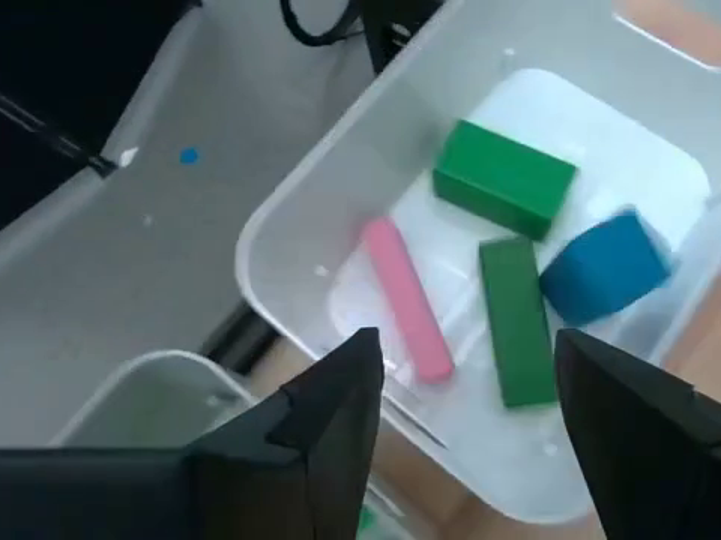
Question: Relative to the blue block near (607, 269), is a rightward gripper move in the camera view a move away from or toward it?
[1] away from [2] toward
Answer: [2]

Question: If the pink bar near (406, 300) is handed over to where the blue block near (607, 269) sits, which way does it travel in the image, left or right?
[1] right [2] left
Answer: [1]

